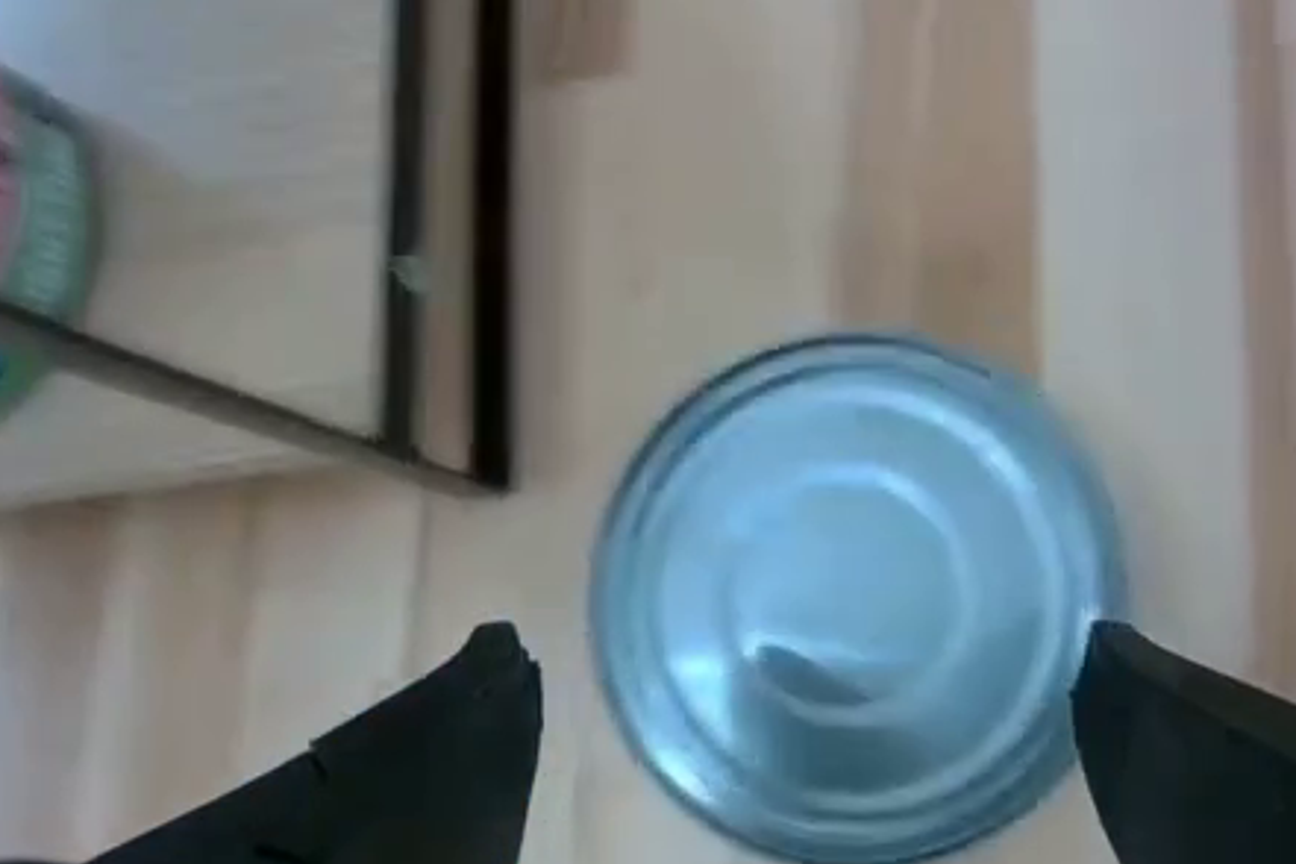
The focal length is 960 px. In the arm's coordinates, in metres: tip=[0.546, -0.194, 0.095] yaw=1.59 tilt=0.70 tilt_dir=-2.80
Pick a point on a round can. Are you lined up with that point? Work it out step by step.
Round can: at (809, 518)
Spot straight below the gripper: (872, 727)
Offset right in the picture ≈ -0.009 m
Offset up in the picture ≈ 0.039 m
Picture right, in the arm's axes = (cos(yaw), sin(yaw)) = (cos(1.59), sin(1.59)) = (-0.019, 1.000)
Picture up, in the arm's axes = (-sin(yaw), cos(yaw)) = (-1.000, -0.019)
Move = offset right · picture right + offset up · picture up = -0.009 · (-0.019, 1.000) + 0.039 · (-1.000, -0.019) = (-0.039, -0.010) m
New position = tip + move = (0.546, -0.194) + (-0.039, -0.010) = (0.507, -0.204) m
Distance to move = √((-0.039)² + (-0.010)²) = 0.040 m
Lined up (within 0.02 m)? 0.040 ≥ 0.02, so no
